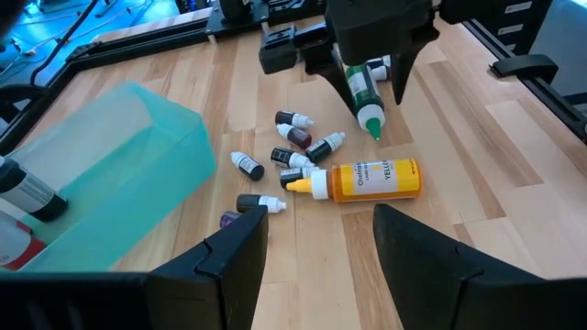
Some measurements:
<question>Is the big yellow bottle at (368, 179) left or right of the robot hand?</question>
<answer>right</answer>
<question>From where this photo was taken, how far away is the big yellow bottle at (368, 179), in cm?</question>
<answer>25.6</answer>
